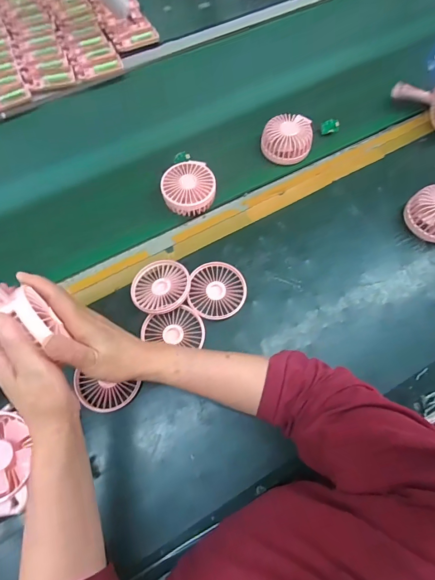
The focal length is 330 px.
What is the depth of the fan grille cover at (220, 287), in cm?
50.2
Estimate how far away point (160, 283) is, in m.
0.489
